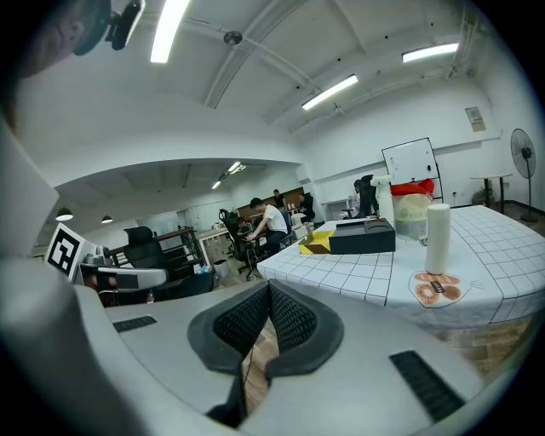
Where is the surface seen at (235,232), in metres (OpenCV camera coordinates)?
(-0.536, 0.246, 1.898)

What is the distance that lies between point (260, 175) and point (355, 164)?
376.2 cm

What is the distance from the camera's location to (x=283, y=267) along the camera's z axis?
20.06 inches

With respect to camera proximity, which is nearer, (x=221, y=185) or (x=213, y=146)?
(x=213, y=146)

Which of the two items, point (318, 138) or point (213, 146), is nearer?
point (213, 146)

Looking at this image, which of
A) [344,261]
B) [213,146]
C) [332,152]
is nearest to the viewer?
[344,261]

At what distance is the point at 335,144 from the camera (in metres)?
3.162

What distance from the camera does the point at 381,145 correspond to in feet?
7.641

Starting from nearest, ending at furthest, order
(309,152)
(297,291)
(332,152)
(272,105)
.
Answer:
(297,291) → (272,105) → (332,152) → (309,152)

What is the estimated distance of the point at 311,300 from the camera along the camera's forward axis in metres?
0.068

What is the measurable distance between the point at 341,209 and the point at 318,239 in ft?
11.036

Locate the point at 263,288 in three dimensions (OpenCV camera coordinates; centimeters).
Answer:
(-0.6, 5.9, 9.7)

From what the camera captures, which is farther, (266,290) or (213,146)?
(213,146)

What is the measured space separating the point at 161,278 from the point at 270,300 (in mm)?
163

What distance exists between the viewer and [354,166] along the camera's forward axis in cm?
296.1

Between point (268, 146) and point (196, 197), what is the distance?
163.38 inches

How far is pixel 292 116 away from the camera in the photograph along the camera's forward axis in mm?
3069

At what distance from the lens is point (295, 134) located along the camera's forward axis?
3.868 metres

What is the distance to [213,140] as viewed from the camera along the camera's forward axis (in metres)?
2.197

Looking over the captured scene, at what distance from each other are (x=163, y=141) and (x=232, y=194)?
165.46 inches

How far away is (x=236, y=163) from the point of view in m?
4.471

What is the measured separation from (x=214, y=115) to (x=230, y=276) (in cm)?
327.6

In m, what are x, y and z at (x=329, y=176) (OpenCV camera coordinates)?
(1.763, -1.169, 3.557)
